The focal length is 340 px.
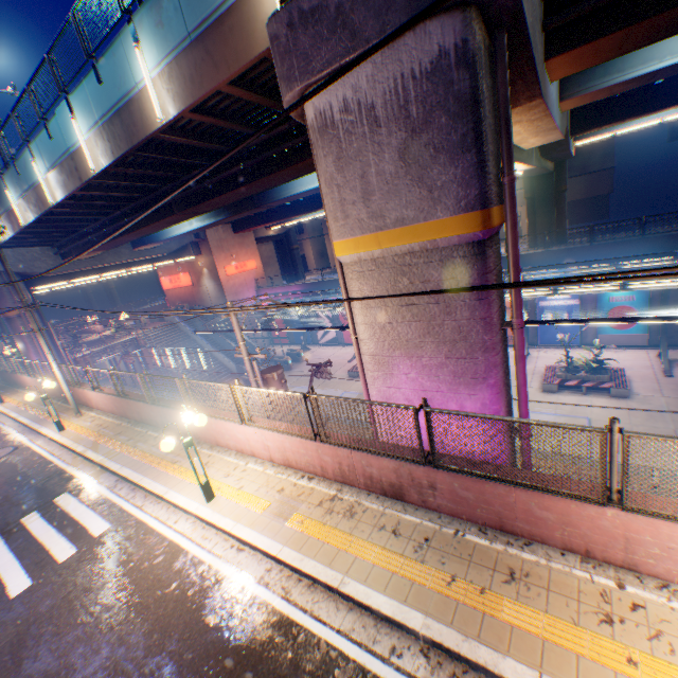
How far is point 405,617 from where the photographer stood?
4.76 m

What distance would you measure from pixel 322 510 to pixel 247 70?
10105 millimetres

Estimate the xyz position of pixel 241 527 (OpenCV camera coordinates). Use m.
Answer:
(-2.03, 3.89, 7.01)

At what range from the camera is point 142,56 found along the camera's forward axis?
30.8 feet

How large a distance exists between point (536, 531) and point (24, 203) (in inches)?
995

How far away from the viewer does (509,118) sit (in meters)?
5.64

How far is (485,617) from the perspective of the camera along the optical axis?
4555mm

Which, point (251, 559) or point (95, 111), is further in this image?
point (95, 111)

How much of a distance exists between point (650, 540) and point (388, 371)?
4858 millimetres

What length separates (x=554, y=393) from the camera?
1969 cm

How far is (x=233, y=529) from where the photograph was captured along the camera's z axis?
7000mm

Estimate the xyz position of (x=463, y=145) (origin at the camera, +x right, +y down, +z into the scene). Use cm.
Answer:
(198, -307, 538)

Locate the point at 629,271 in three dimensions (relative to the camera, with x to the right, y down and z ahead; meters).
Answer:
(2.74, -0.63, 3.20)

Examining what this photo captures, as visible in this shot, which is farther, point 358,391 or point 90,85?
point 358,391

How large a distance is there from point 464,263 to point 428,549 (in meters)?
4.93

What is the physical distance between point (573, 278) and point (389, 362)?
4.58 metres

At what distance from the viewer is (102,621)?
19.4 feet

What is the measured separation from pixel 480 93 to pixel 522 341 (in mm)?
4389

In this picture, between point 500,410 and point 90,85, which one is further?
point 90,85

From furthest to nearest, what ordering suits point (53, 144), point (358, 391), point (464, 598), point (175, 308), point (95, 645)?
1. point (175, 308)
2. point (358, 391)
3. point (53, 144)
4. point (95, 645)
5. point (464, 598)

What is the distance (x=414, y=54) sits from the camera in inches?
208

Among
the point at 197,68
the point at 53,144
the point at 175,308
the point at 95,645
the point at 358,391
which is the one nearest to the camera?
the point at 95,645

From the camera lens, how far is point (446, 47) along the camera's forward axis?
5.04m
